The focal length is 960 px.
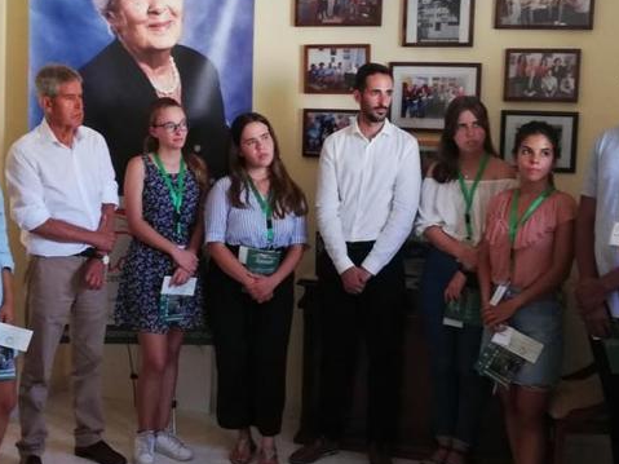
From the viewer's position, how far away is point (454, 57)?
4.46m

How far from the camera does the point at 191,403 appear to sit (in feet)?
15.5

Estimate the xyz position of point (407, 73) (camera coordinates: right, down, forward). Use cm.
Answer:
(45, -73, 448)

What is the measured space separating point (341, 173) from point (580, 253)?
0.98 meters

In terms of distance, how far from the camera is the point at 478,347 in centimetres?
384

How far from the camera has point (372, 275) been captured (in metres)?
3.88

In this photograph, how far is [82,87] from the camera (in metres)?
4.03

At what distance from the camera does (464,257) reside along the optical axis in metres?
3.81

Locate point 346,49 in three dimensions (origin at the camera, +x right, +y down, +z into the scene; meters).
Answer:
(0.17, -0.85, 4.53)

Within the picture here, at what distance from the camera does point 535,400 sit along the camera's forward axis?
3.44 meters

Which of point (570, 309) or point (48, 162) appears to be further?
point (570, 309)

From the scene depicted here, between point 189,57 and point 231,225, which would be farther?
point 189,57

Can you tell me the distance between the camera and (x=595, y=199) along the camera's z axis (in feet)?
11.4

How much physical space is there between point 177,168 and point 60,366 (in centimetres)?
156

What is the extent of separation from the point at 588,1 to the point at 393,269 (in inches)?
59.2

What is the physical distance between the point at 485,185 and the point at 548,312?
0.61 meters

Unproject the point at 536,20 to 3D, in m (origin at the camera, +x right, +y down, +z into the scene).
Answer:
(1.01, -0.94, 4.37)

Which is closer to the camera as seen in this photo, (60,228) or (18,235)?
(60,228)

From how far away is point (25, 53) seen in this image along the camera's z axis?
4.54 m

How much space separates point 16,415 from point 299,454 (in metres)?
1.41

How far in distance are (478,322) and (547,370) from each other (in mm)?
425
